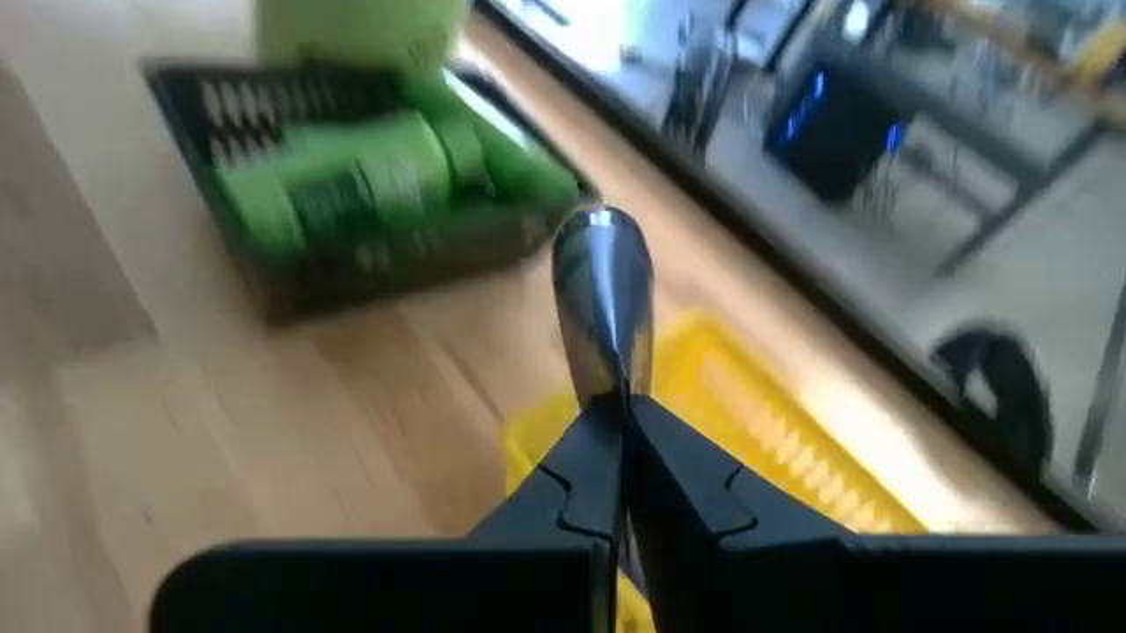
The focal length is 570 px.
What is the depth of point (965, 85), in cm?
254.4
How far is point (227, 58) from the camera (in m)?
0.325
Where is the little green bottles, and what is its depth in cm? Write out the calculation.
Pixel: (380, 181)
Edges: (237, 207), (479, 144)
Size in pixels = √((479 - 237)² + (207 - 144)²) = 250 px
Physical size ≈ 9.5 cm
Depth = focal length · physical size / size in pixels = 570 · 9.5 / 250 = 21.7 cm
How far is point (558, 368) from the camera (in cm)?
25.7
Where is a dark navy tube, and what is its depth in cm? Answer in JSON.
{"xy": [604, 308], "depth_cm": 11.5}
